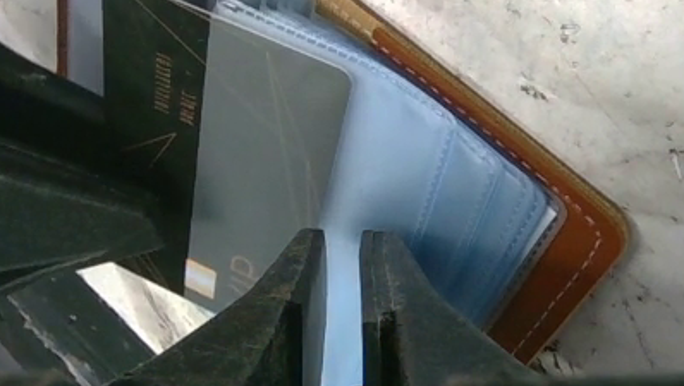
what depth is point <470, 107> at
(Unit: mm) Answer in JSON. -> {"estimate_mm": 127}
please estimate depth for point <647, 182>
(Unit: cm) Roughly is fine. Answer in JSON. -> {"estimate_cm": 11}
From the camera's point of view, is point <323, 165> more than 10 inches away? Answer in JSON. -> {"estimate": false}
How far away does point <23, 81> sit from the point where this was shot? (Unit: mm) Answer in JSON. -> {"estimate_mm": 167}
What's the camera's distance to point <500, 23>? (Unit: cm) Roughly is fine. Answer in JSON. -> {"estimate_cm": 12}
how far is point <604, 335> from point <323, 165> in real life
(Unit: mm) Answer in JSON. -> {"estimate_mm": 61}
